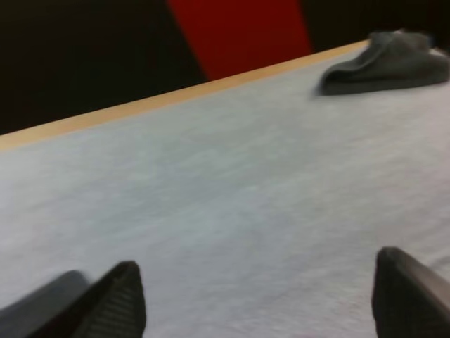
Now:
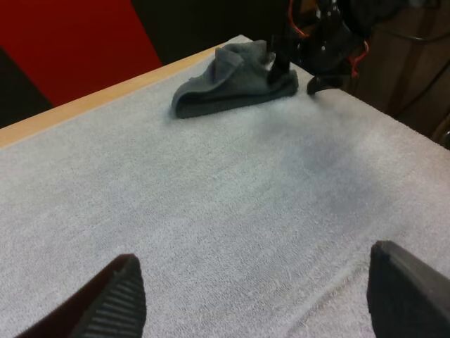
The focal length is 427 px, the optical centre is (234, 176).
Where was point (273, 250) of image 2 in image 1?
[399, 214]
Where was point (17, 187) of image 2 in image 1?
[181, 132]
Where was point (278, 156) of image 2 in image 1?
[419, 135]
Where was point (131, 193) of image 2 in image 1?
[270, 149]
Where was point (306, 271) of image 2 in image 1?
[430, 237]
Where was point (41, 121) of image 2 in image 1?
[207, 87]
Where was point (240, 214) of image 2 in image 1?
[370, 179]
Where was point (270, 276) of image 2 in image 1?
[391, 234]
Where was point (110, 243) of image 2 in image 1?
[246, 183]
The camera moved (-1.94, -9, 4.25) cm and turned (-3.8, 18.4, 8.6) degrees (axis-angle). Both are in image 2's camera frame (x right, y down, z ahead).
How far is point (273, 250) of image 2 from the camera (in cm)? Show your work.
Same point in image 1: (399, 214)
Lens distortion: small
With the camera's turn undone = (399, 214) rotated by (3.8, -18.4, -8.6) degrees = (256, 170)
Shift in y = 170 − 250 = -80 px
Pixels from centre = 170 − 176 = -6 px
Depth = (focal length × move down − pixels from centre × move ahead) ÷ shift = (427 × (-9) − (-6) × 4.25) ÷ (-80) = (-3843 − (-25.5)) ÷ (-80) = -3817.5 ÷ (-80) = 47.7 cm
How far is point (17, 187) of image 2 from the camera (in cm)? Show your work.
Same point in image 1: (181, 132)
Lens distortion: small
With the camera's turn undone = (181, 132) rotated by (3.8, -18.4, -8.6) degrees = (21, 118)
Shift in y = 118 − 187 = -69 px
Pixels from centre = 118 − 176 = -58 px
Depth = (focal length × move down − pixels from centre × move ahead) ÷ shift = (427 × (-9) − (-58) × 4.25) ÷ (-69) = (-3843 − (-246.5)) ÷ (-69) = -3596.5 ÷ (-69) = 52.1 cm
